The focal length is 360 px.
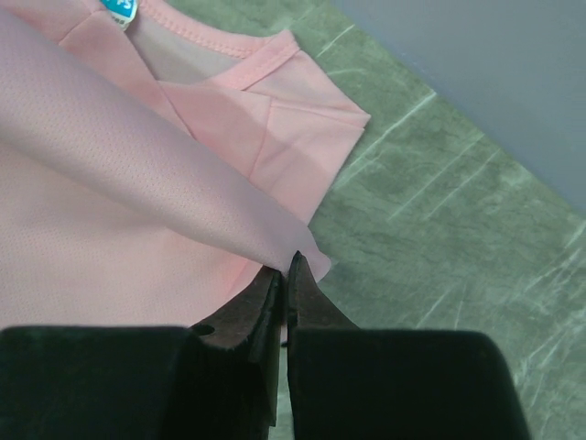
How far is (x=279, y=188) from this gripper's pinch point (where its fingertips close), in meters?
0.069

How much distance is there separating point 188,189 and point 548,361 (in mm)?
302

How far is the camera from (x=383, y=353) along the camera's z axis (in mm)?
32

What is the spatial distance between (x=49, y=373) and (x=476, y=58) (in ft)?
0.883

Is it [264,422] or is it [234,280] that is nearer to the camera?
[264,422]

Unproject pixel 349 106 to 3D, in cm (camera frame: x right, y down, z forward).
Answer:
(3.0, -6.8, 22.0)

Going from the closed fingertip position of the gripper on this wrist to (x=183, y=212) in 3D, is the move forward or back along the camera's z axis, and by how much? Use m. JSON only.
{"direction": "back", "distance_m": 0.022}

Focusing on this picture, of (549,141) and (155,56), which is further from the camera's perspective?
(549,141)

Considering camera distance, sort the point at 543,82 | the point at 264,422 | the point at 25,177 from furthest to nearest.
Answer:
the point at 543,82, the point at 25,177, the point at 264,422

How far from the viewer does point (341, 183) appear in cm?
22.7

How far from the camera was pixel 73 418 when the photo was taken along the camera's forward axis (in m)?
0.029

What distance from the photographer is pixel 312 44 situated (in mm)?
215

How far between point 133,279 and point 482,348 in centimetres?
18.2

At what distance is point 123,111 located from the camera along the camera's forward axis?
0.121 metres

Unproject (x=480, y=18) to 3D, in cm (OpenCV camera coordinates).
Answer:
(11.6, -12.8, 22.9)

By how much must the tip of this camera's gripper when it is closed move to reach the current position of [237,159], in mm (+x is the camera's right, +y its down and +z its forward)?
(-29, -50, 48)

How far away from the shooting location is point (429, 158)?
0.239 metres

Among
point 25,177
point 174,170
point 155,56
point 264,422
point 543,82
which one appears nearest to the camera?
point 264,422

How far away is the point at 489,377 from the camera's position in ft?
0.102

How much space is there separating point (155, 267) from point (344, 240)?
0.113 m

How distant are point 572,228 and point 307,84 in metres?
0.229

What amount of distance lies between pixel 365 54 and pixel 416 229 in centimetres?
11.7

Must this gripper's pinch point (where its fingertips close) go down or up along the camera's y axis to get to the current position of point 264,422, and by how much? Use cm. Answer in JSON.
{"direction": "down", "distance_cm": 2.3}

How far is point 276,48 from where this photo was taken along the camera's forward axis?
0.207m

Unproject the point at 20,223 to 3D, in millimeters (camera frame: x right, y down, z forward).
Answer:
(-133, 2, 170)

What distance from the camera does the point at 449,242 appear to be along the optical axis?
248mm

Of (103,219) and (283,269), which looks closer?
(283,269)
